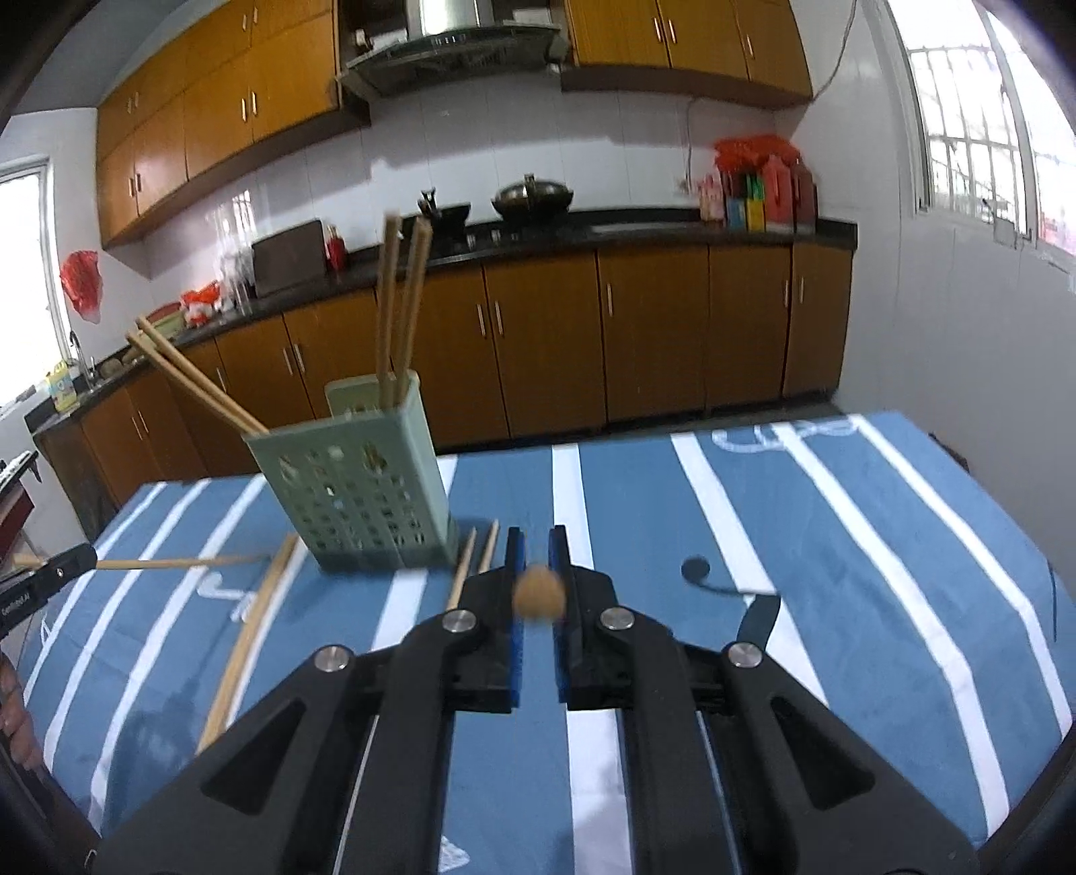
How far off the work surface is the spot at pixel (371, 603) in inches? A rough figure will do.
Measured up from the work surface, the spot at pixel (371, 603) is at 0 inches.

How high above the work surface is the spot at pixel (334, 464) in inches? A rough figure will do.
The spot at pixel (334, 464) is 4 inches above the work surface.

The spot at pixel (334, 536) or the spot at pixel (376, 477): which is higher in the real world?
Of the spot at pixel (334, 536) and the spot at pixel (376, 477), the spot at pixel (376, 477) is higher.

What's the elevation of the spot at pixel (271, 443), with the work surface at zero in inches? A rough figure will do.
Relative to the work surface, the height of the spot at pixel (271, 443) is 5 inches.

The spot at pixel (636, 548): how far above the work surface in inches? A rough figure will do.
The spot at pixel (636, 548) is 0 inches above the work surface.

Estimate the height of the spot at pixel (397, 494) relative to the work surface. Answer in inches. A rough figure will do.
Relative to the work surface, the height of the spot at pixel (397, 494) is 3 inches.

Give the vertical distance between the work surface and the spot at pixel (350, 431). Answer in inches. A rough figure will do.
The spot at pixel (350, 431) is 5 inches above the work surface.

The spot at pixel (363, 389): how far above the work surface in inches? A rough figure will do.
The spot at pixel (363, 389) is 6 inches above the work surface.

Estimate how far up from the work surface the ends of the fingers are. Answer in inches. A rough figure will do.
The fingertips are 6 inches off the work surface.

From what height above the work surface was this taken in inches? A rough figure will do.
The lens's height over the work surface is 9 inches.

